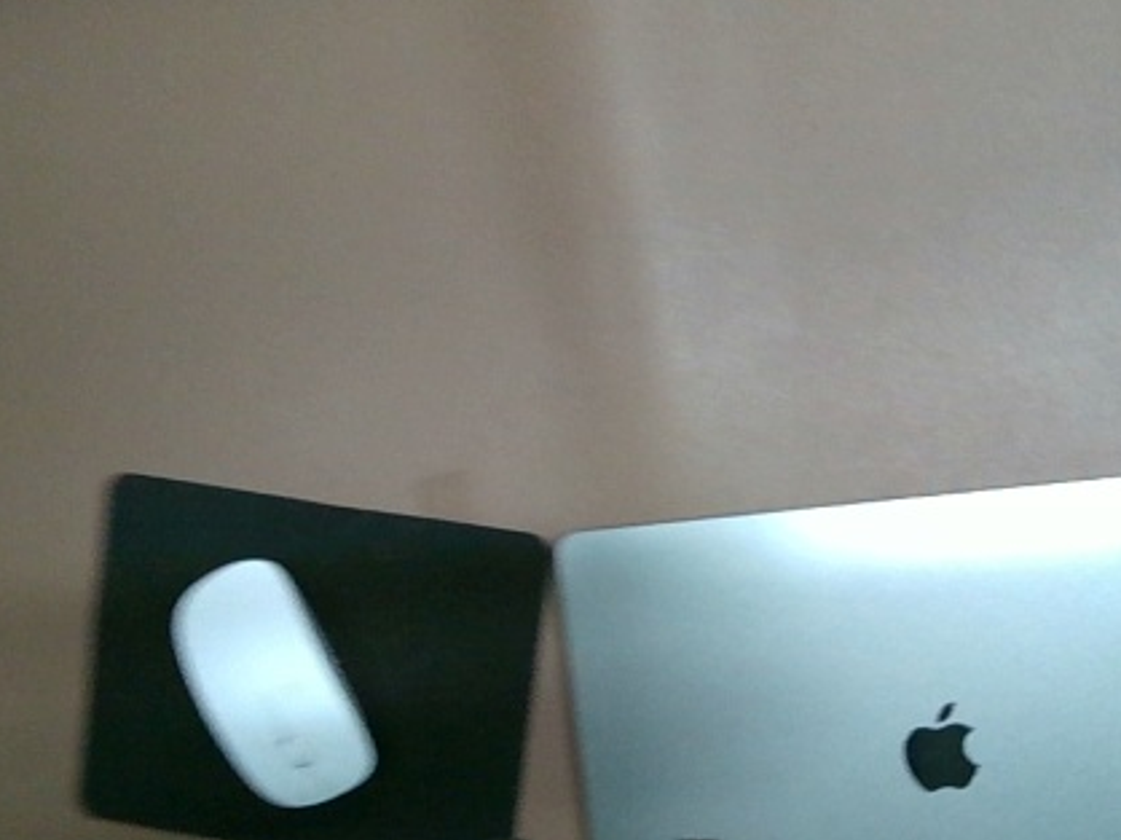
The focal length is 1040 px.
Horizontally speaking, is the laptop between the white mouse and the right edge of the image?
Yes
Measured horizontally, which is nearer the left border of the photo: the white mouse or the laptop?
The white mouse
